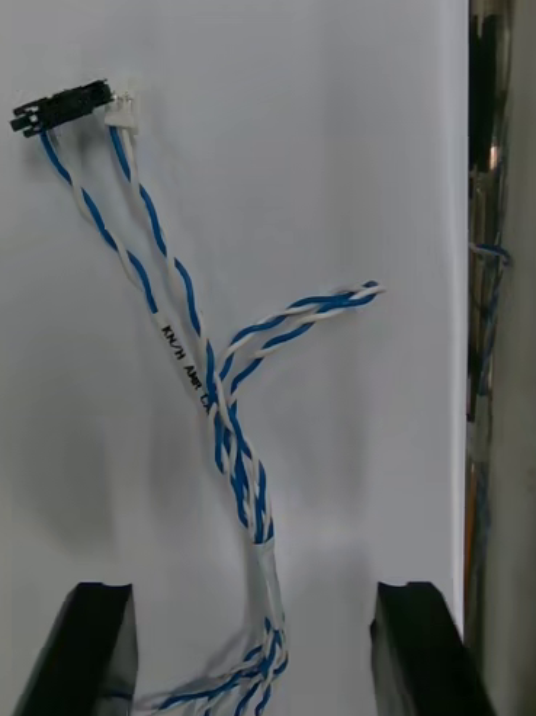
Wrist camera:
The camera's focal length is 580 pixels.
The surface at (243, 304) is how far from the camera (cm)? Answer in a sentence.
Relative to the camera, the surface at (243, 304) sits at a depth of 10.4 cm.
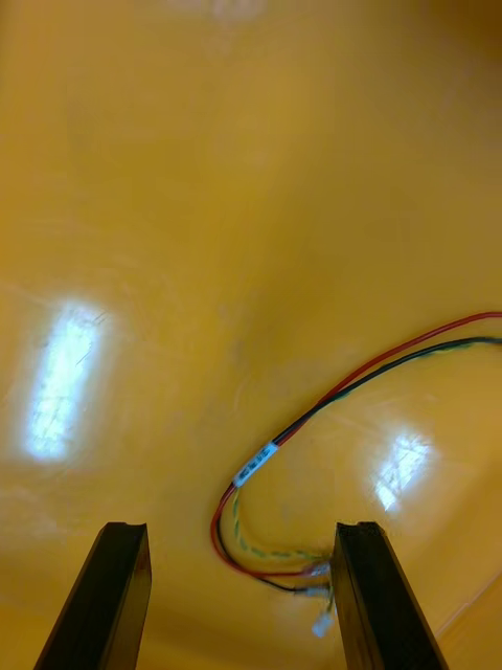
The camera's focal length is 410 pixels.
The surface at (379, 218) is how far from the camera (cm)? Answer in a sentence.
Relative to the camera, the surface at (379, 218) sits at a depth of 13.3 cm.
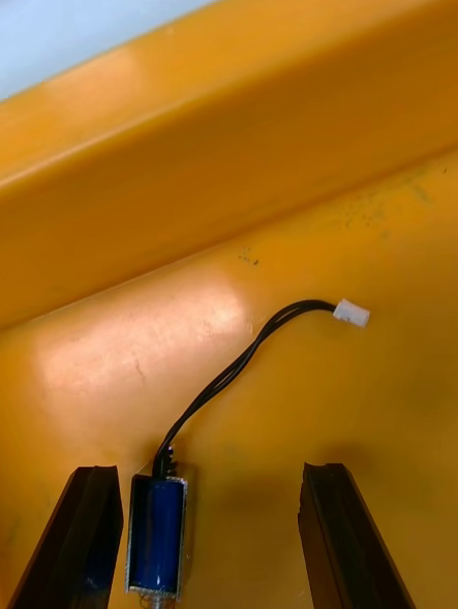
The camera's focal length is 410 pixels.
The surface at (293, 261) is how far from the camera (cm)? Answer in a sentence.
Relative to the camera, the surface at (293, 261) sits at a depth of 12.2 cm.
